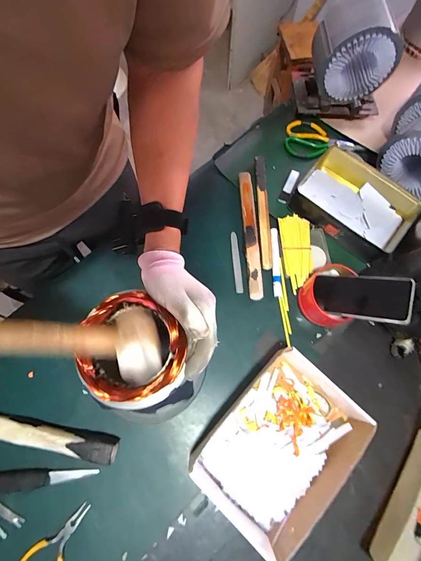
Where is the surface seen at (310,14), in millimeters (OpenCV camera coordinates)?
(550, -1464, 1598)

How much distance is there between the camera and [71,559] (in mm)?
430

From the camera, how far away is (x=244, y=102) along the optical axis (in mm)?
1788

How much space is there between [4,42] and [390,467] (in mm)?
707

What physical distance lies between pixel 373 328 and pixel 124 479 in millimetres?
521

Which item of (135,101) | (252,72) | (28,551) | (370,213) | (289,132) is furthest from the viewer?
(252,72)

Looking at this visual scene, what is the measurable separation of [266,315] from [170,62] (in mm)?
419

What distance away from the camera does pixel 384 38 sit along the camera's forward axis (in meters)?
0.545

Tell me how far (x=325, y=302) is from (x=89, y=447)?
480 millimetres

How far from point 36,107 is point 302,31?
4.937ft

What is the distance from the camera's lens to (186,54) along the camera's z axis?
1.005 ft

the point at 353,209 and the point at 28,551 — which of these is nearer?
the point at 28,551

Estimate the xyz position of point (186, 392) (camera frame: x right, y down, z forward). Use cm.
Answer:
(-4.2, 19.1, 49.8)

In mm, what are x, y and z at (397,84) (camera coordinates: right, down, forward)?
(542, -570, 843)

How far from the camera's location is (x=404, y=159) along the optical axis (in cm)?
58.8

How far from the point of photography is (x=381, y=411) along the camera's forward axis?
0.523m

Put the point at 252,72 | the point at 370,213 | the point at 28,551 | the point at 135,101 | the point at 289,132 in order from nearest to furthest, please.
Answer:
the point at 135,101 → the point at 28,551 → the point at 370,213 → the point at 289,132 → the point at 252,72

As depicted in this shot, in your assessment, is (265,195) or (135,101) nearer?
(135,101)

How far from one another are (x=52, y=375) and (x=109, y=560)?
293 millimetres

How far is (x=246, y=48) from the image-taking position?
1728mm

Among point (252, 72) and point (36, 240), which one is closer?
point (36, 240)

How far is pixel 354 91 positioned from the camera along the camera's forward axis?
649mm

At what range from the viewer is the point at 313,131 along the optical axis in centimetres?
70.8
